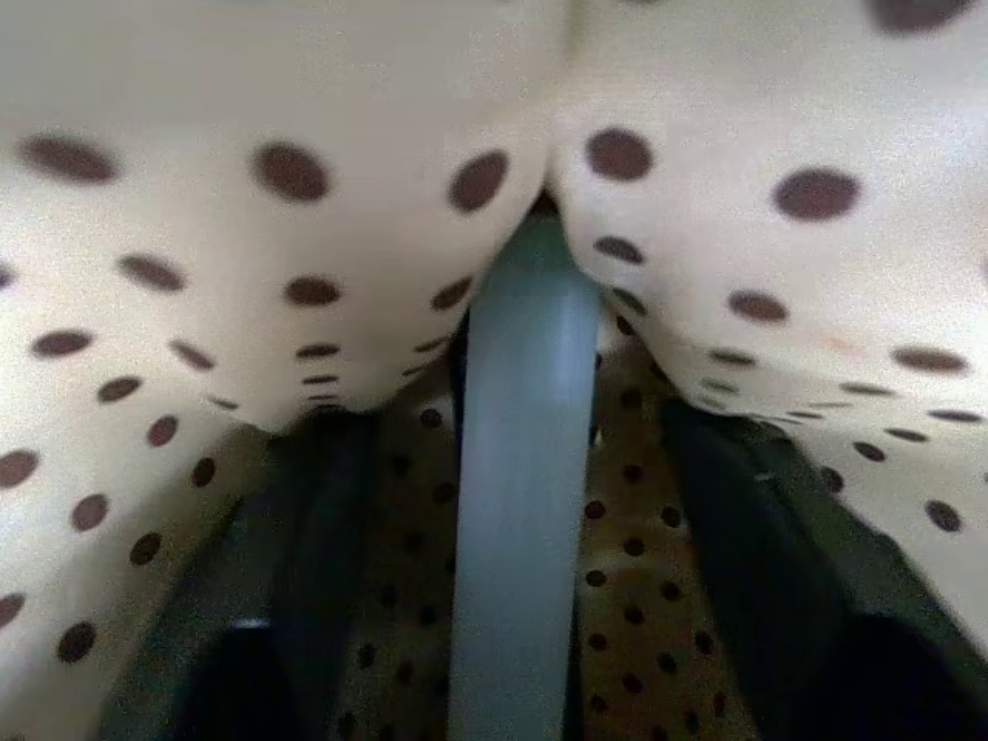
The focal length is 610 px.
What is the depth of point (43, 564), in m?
0.065
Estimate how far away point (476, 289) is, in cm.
7.2
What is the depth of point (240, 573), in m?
0.062
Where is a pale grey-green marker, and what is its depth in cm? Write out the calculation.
Pixel: (522, 510)
Edge pixels: (461, 474), (584, 486)
Span in pixels = √((584 - 461)² + (486 - 474)²) = 124 px
Real span ≈ 1.8 cm
Distance = focal length · real span / span in pixels = 610 · 1.8 / 124 = 8.9 cm
